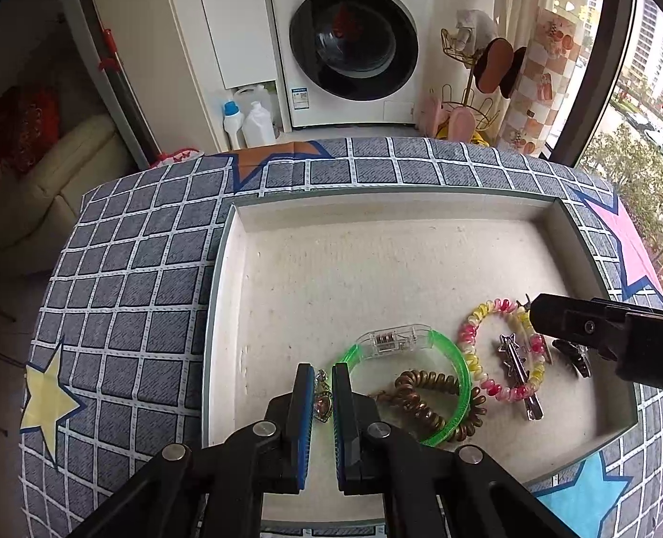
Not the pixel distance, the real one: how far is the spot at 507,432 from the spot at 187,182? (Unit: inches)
14.4 in
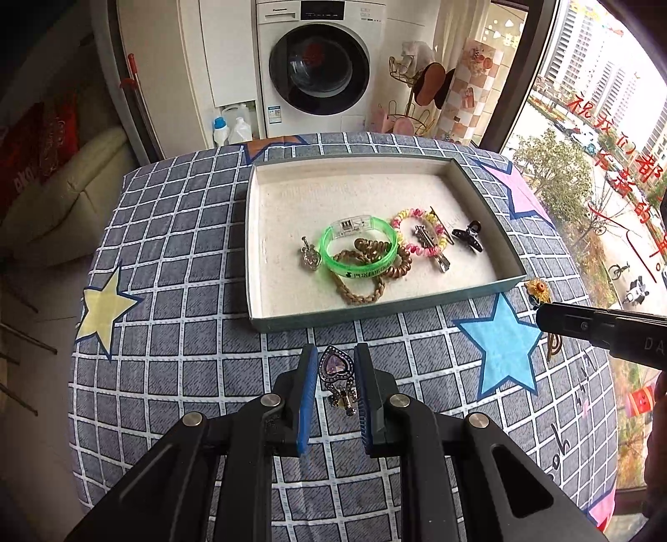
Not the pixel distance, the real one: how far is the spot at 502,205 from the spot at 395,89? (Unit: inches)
46.4 in
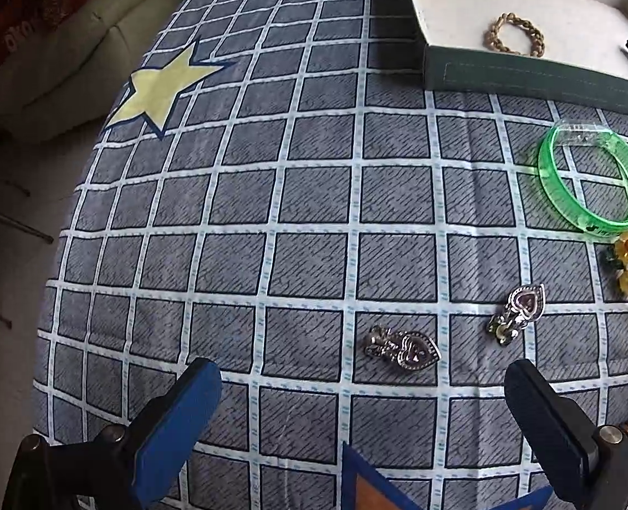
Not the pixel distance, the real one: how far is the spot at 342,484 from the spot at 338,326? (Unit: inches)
3.0 in
